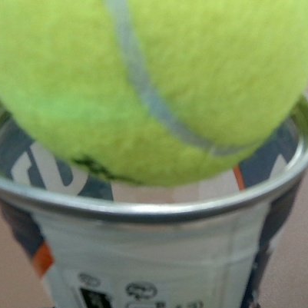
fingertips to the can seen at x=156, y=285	10.6 cm
